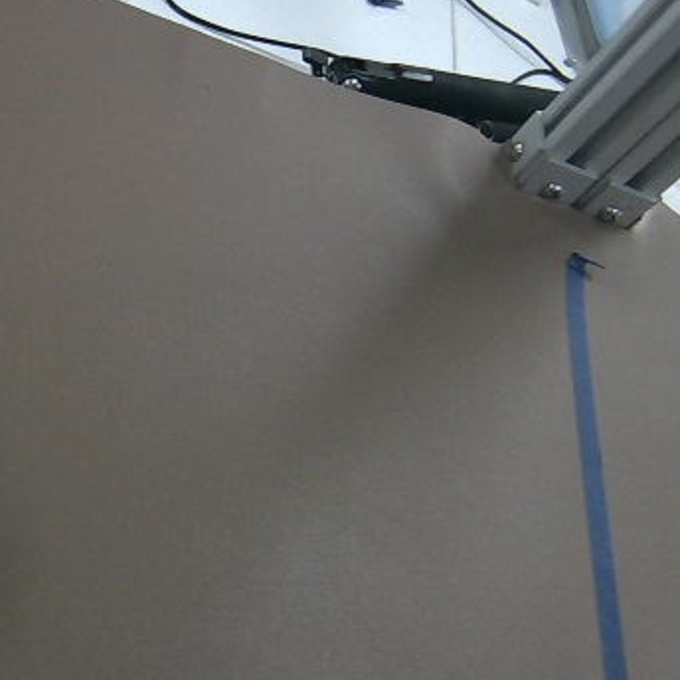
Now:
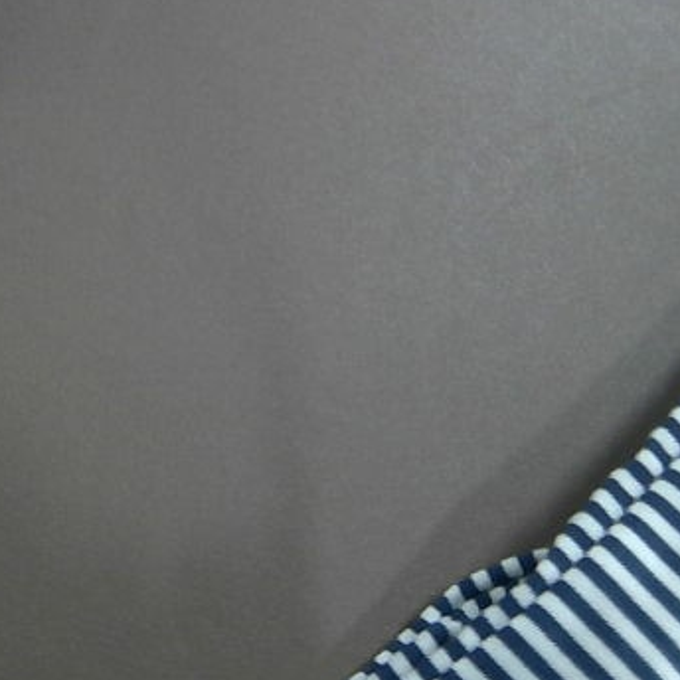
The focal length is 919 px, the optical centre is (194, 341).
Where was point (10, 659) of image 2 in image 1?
out of view
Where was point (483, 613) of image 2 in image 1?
out of view
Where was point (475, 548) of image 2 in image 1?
out of view
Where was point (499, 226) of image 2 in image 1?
out of view
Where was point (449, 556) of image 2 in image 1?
out of view
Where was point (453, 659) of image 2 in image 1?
out of view
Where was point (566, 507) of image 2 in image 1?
out of view
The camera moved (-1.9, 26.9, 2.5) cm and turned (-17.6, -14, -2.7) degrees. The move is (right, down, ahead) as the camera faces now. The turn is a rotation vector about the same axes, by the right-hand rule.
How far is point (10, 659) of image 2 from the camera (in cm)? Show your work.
In image 1: out of view, so can't triangulate
Depth ≈ 16.7 cm
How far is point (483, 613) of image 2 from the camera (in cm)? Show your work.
In image 1: out of view, so can't triangulate
Depth ≈ 16.7 cm
